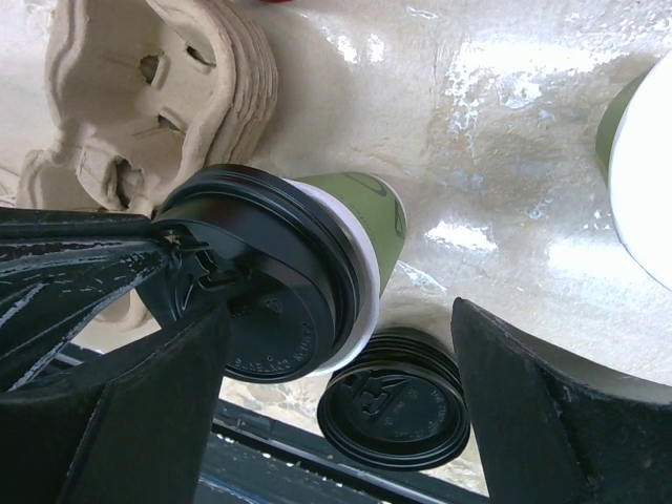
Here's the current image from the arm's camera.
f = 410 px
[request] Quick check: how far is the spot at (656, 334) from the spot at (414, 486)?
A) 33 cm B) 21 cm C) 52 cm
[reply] B) 21 cm
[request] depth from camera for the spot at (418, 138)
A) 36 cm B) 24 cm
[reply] B) 24 cm
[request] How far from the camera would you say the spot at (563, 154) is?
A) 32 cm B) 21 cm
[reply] B) 21 cm
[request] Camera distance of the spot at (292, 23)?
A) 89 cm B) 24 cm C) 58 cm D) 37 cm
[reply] B) 24 cm
